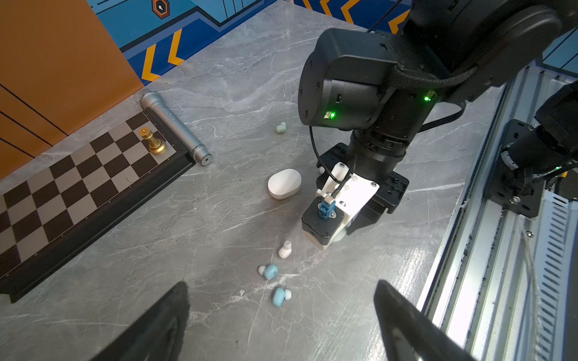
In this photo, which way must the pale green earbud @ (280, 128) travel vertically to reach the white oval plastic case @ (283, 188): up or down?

down

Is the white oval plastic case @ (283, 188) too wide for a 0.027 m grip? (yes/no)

yes

